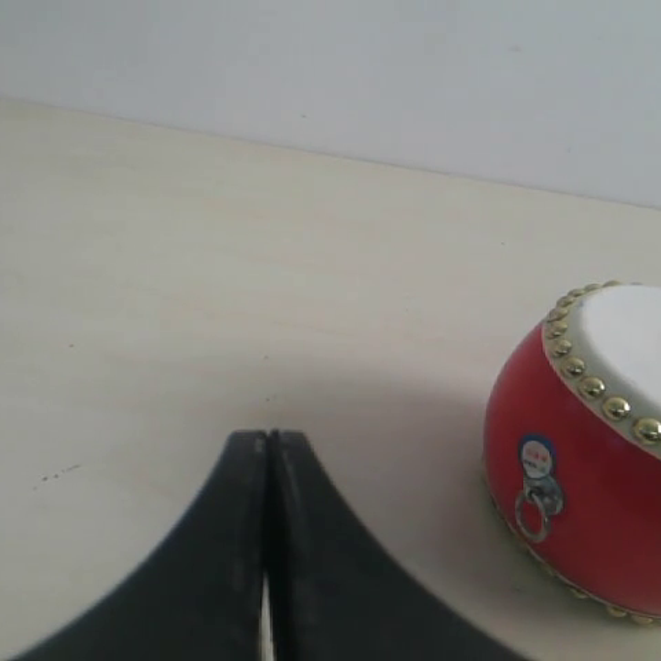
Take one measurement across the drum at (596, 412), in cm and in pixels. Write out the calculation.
Physical size ≈ 13.6 cm
Opposite edges: (596, 285), (596, 599)
Size in pixels = 599 - 285 = 314 px
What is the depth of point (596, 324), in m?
0.290
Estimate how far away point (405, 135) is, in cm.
65.6
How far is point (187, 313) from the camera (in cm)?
44.0
